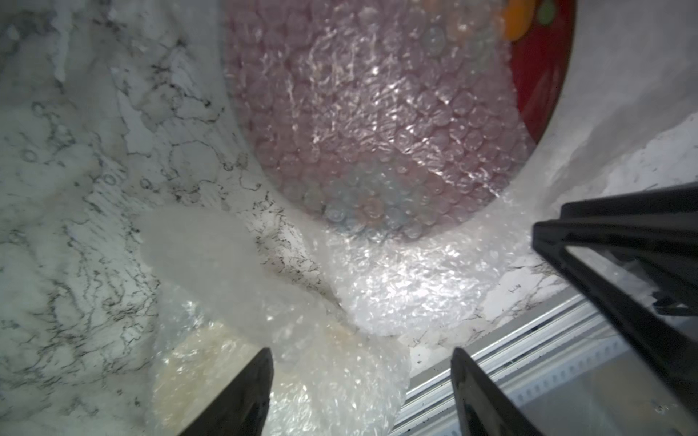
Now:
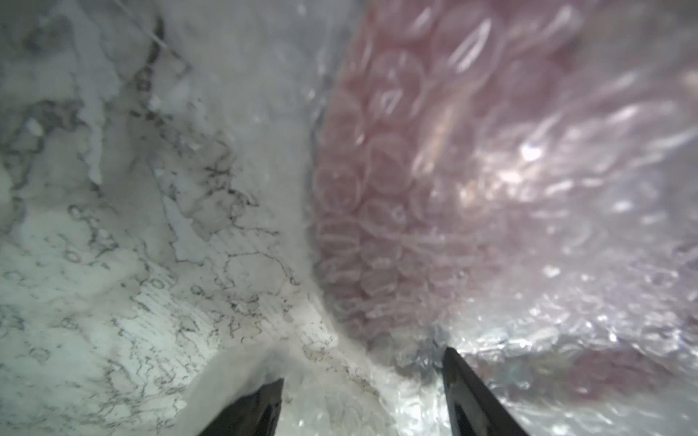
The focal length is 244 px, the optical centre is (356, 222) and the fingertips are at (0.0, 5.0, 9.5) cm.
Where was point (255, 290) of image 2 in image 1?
[196, 179]
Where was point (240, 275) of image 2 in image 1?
[182, 165]
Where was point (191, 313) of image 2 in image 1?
[140, 210]
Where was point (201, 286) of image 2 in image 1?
[149, 179]
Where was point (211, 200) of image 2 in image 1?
[156, 93]
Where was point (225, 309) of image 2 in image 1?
[171, 202]
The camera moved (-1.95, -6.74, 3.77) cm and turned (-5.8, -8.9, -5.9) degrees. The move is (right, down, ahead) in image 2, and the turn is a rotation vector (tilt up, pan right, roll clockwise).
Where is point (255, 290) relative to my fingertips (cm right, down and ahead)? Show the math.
Match in image 1: (196, 179)
Lens distortion: small
Corrected for the turn = (196, 179) rotated by (5.8, 8.9, 5.9) degrees = (248, 144)
Shift in y = 144 - 290 = -146 px
Pixels from centre = 144 - 222 = -78 px
Depth = (focal length * move down - pixels from centre * move ahead) / shift = (244 * (-6.74) - (-78) * 3.77) / (-146) = (-1644.56 - (-294.06)) / (-146) = -1350.5 / (-146) = 9.2 cm
Right of the camera: about -3.8 cm
Down from the camera: about 2.4 cm
From the fingertips = (right, down, depth) - fingertips = (-3.8, 2.4, 9.2) - (0.0, 5.0, 9.5) = (-3.8, -2.6, -0.3) cm
Would the fingertips close on that exact spot? no
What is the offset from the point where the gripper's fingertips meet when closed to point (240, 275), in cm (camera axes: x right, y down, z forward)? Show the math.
Match in image 1: (182, 165)
Lens distortion: small
Corrected for the turn = (182, 165) rotated by (5.8, 8.9, 5.9) degrees = (237, 130)
Shift in y = 130 - 275 = -145 px
Pixels from centre = 130 - 222 = -92 px
Depth = (focal length * move down - pixels from centre * move ahead) / shift = (244 * (-6.74) - (-92) * 3.77) / (-145) = (-1644.56 - (-346.84)) / (-145) = -1297.72 / (-145) = 8.9 cm
Right of the camera = (x - centre x) * depth / focal length = (240 - 356) * 8.9 / 244 = -4.2 cm
Down from the camera = (y - centre y) * depth / focal length = (275 - 222) * 8.9 / 244 = 1.9 cm
From the fingertips = (right, down, depth) - fingertips = (-4.2, 1.9, 8.9) - (0.0, 5.0, 9.5) = (-4.2, -3.1, -0.6) cm
Would the fingertips close on that exact spot? no
